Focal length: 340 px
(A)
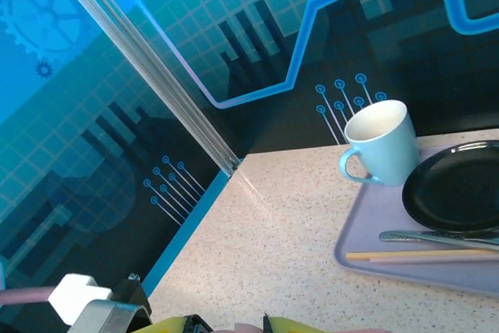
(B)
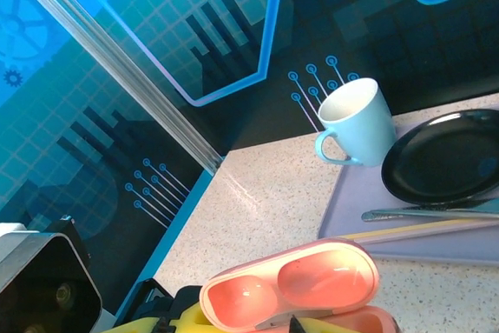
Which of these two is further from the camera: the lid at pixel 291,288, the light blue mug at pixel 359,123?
the light blue mug
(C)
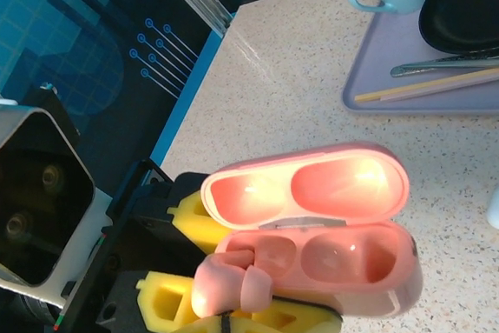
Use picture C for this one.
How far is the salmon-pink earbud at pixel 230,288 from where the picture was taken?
3.6 in
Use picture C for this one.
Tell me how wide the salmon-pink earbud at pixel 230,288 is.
0.9 in
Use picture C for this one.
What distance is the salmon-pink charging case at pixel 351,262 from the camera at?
3.7 in
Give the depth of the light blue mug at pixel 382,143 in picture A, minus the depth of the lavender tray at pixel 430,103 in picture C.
2.5 in
